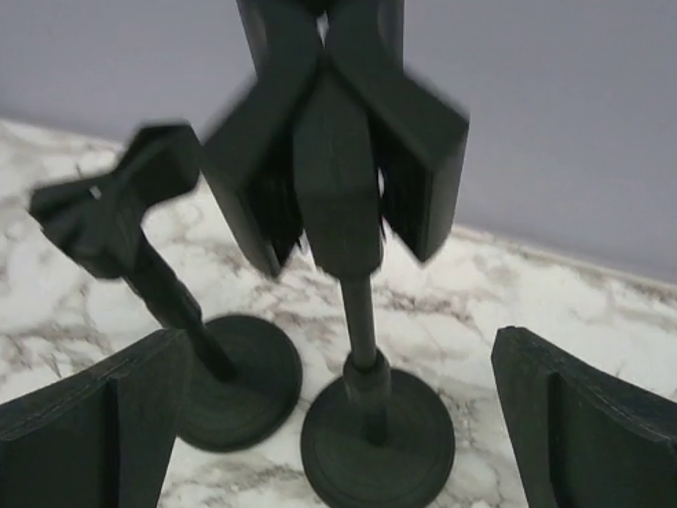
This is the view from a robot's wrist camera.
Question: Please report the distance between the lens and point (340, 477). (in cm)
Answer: 36.1 cm

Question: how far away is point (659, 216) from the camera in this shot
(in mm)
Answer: 390 mm

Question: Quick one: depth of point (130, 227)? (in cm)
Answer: 24.3 cm

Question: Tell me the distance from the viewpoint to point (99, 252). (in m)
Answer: 0.227 m

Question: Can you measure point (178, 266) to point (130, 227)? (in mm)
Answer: 254 mm

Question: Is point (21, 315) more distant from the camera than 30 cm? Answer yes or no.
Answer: yes

